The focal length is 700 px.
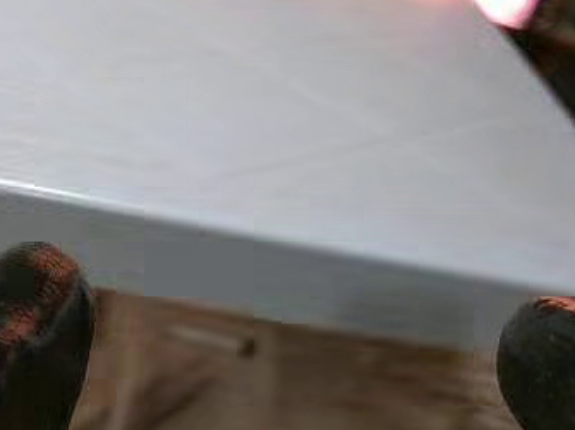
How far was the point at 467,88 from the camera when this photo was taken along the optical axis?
18.07 inches

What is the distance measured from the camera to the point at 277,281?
0.272 meters

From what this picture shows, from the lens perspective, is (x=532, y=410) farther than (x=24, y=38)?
No

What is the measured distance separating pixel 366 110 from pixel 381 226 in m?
0.117

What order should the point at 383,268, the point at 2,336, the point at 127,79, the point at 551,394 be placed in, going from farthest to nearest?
the point at 127,79, the point at 383,268, the point at 551,394, the point at 2,336

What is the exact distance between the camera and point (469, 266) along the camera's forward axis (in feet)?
0.917

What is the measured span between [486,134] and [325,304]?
0.177 meters

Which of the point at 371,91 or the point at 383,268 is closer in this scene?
the point at 383,268

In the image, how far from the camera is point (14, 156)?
0.894 feet

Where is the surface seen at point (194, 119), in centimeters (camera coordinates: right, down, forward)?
(-4.4, -4.4, 33.1)

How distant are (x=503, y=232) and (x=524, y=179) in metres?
0.063

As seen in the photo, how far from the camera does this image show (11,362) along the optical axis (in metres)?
0.068

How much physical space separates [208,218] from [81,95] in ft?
0.349

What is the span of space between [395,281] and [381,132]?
115 mm

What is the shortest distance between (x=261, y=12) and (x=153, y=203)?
0.844 feet

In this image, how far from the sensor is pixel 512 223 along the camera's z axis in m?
0.319

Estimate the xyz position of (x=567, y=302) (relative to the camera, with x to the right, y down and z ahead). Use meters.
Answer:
(0.038, 0.012, 0.097)

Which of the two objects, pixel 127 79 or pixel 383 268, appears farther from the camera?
pixel 127 79

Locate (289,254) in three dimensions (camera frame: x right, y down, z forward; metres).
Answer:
(0.001, 0.016, 0.267)

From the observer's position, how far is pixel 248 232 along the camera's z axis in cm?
26.5

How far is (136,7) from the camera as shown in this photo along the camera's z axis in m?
0.439

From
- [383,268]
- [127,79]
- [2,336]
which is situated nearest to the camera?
[2,336]

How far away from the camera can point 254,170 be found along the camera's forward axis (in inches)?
11.98
